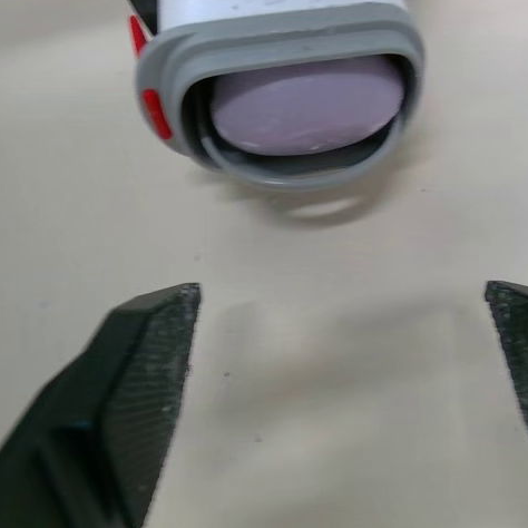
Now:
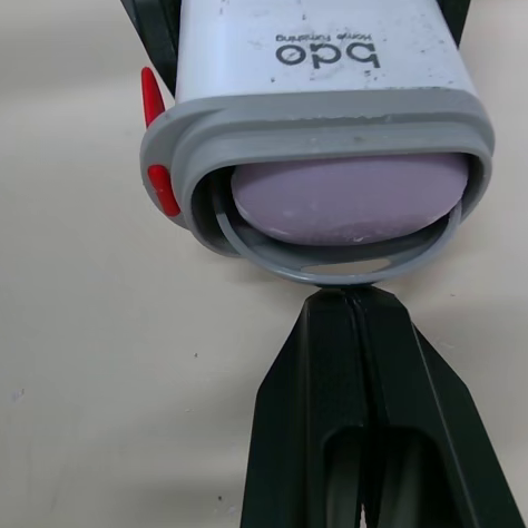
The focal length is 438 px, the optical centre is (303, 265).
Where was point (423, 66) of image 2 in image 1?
out of view
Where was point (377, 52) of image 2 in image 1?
out of view
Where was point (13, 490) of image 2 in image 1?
hidden
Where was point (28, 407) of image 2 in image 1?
[55, 318]
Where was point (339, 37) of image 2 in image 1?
out of view
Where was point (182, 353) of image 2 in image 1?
[184, 263]
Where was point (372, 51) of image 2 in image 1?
out of view
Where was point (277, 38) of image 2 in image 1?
out of view
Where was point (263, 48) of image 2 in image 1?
out of view
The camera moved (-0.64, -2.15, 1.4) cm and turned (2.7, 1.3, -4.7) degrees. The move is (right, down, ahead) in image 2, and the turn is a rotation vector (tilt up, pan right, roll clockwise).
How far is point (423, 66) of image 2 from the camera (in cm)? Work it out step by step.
Match in image 1: out of view, so can't triangulate
Estimated depth: about 8.1 cm
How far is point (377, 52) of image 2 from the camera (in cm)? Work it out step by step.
Match in image 1: out of view, so can't triangulate
Estimated depth: about 8.2 cm
